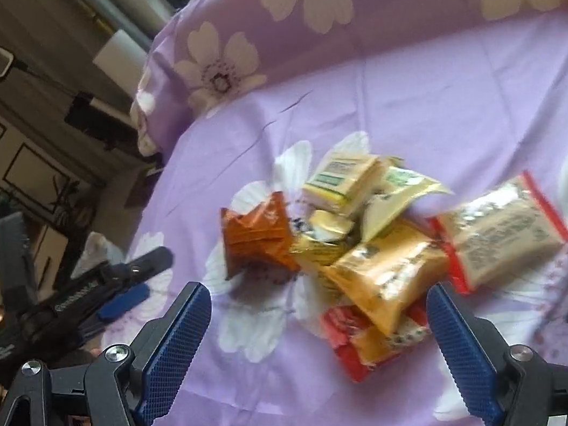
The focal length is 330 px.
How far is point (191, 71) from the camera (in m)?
0.64
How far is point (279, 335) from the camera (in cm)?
28.5
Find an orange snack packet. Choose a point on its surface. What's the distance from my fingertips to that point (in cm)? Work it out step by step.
Where the fingertips would meet: at (323, 288), depth: about 12.9 cm
Orange snack packet: at (258, 235), depth: about 31.0 cm
Forward = object depth - fingertip depth = 31.0 - 12.9 = 18.1 cm
Right of the fingertips: about -6.0 cm
Down from the fingertips: about 0.1 cm
Total distance = sqrt(forward^2 + right^2 + down^2) = sqrt(18.1^2 + (-6.0)^2 + 0.1^2) = 19.1 cm
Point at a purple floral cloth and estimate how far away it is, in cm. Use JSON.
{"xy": [402, 23], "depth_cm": 43.0}
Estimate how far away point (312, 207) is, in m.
0.35
